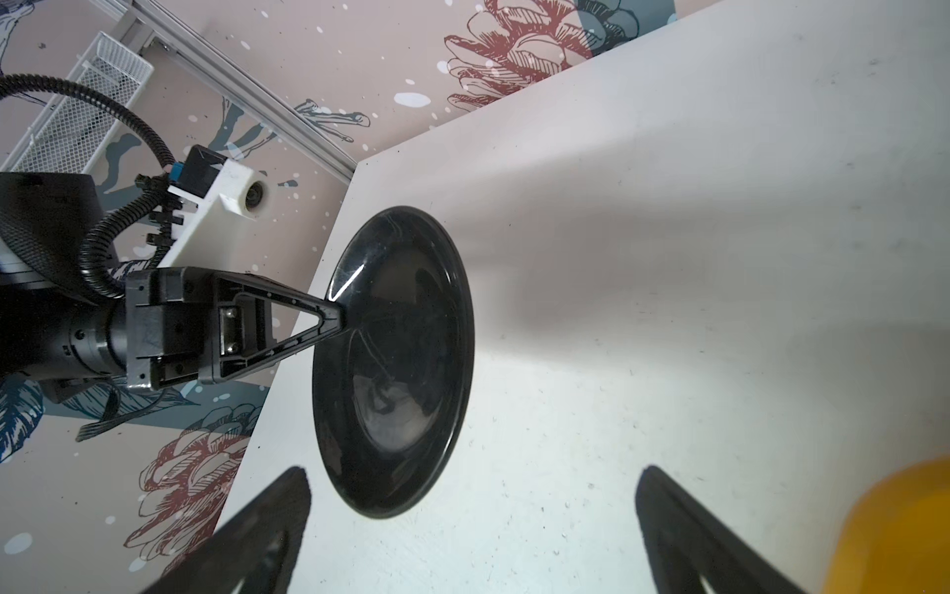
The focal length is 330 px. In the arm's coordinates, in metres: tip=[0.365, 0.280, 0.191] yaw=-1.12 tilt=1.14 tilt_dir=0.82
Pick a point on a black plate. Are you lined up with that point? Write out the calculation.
Black plate: at (394, 368)
Where the gripper would land if lowered vertically: (638, 495)
Offset right in the picture ≈ -0.085 m
Offset up in the picture ≈ 0.060 m
Picture right, in the arm's axes = (cos(yaw), sin(yaw)) = (cos(-1.12), sin(-1.12)) = (0.436, -0.900)
Picture up, in the arm's axes = (-sin(yaw), cos(yaw)) = (0.900, 0.436)
Move = offset right · picture right + offset up · picture up = -0.085 · (0.436, -0.900) + 0.060 · (0.900, 0.436) = (0.017, 0.103) m
Goal = tip + move = (0.365, 0.280) + (0.017, 0.103) = (0.382, 0.383) m
Distance to move = √(0.017² + 0.103²) = 0.104 m
Lined up (within 0.02 m)? 0.104 ≥ 0.02, so no
